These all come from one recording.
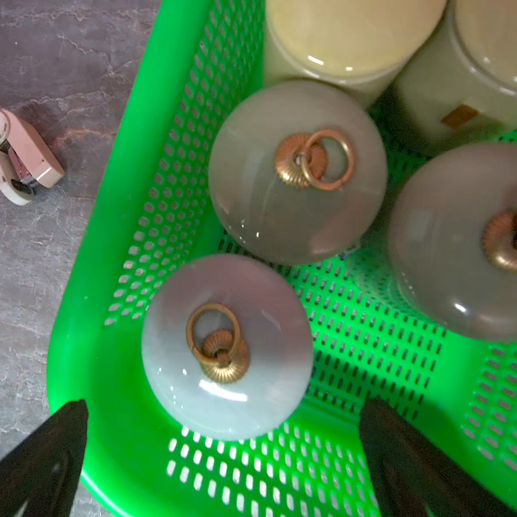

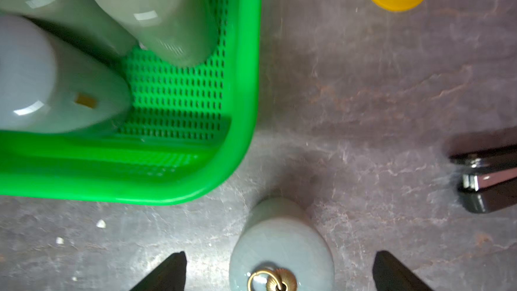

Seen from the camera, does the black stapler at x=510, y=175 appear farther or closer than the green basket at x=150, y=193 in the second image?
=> farther
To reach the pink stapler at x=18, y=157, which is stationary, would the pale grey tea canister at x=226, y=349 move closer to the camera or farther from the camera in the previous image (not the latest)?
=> farther
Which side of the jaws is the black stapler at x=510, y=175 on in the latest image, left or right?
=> right
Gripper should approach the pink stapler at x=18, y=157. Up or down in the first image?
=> up
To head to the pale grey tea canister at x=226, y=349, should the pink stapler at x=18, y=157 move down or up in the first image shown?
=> down
